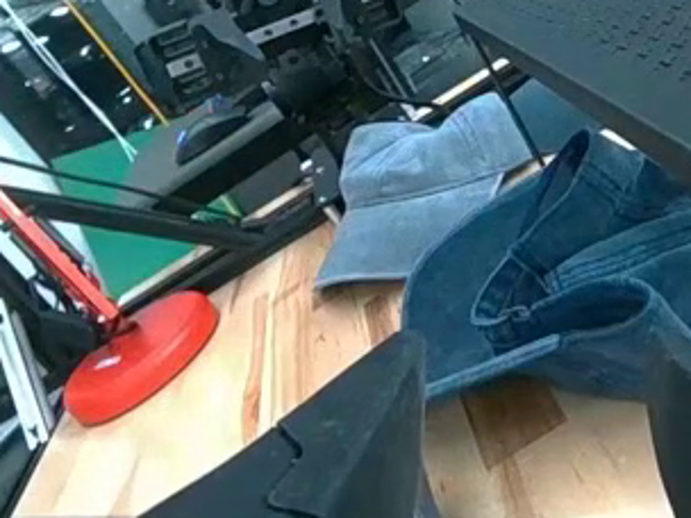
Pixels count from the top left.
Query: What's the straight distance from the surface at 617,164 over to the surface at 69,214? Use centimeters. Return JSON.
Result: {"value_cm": 55.9}
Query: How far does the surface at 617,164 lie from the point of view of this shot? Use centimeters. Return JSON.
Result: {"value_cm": 37.5}
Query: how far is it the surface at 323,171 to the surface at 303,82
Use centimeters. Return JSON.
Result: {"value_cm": 11.5}
